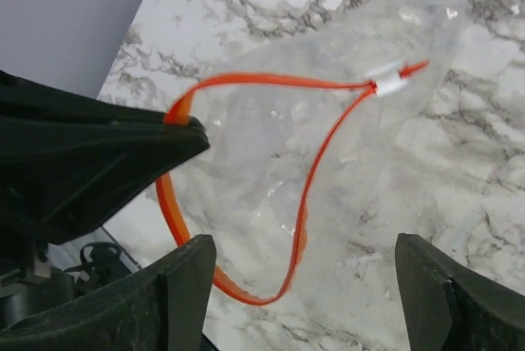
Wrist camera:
- range to the bag seen at (303, 130) from gripper tips: 26.3 centimeters
